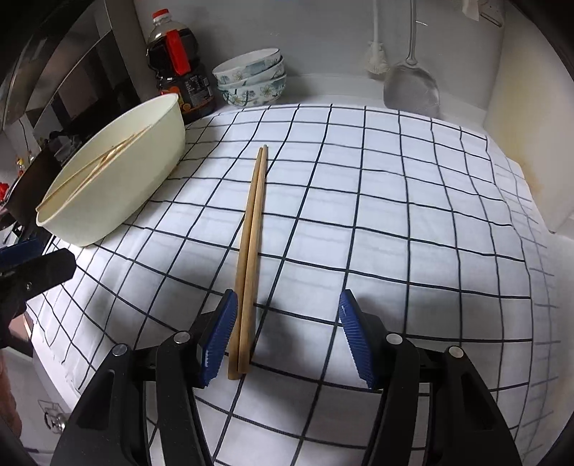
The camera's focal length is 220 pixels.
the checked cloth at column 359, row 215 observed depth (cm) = 17.7
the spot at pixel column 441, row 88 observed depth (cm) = 25.7
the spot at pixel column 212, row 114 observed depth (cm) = 35.4
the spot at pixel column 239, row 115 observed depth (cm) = 28.9
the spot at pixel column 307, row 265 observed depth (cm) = 15.8
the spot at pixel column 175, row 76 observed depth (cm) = 26.5
